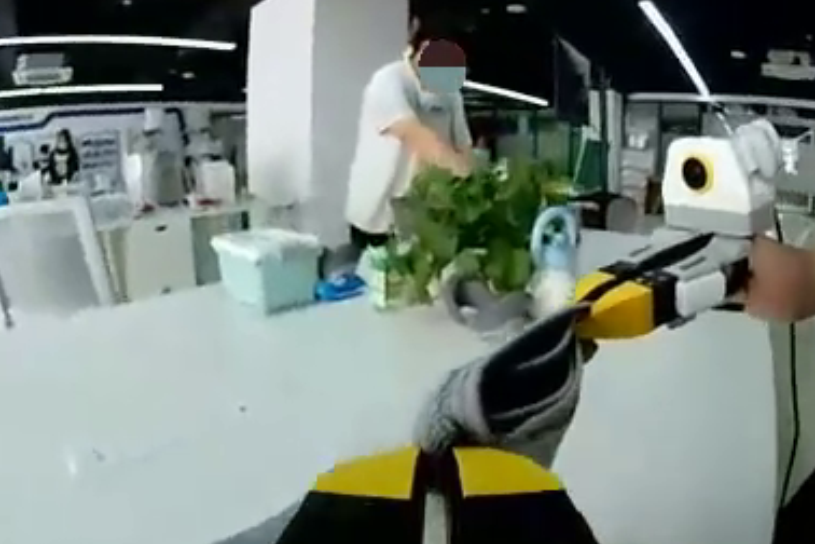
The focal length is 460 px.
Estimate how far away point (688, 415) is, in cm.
48.0
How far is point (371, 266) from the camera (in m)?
0.899
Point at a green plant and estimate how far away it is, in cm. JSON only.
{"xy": [468, 225], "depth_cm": 82.5}
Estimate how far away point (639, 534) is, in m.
0.306
